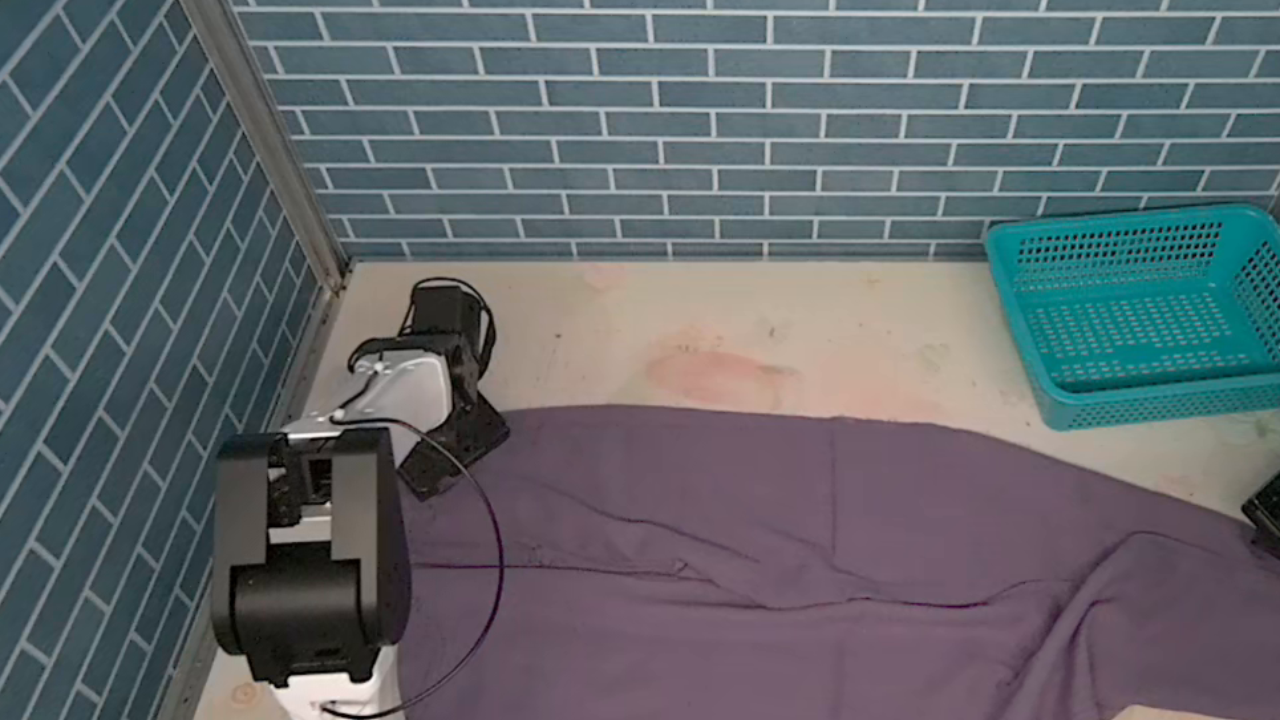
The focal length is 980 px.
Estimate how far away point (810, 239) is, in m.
1.253
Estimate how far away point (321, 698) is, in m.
0.567
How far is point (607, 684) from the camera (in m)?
0.895
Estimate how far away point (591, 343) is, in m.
1.147
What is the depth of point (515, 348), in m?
1.139
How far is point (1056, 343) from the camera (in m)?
1.161
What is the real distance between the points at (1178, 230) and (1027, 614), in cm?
52.2
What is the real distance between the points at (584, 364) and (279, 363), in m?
0.362
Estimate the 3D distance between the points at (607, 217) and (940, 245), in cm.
42.8
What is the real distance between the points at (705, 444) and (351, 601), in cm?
54.6
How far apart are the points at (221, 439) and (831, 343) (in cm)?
67.2
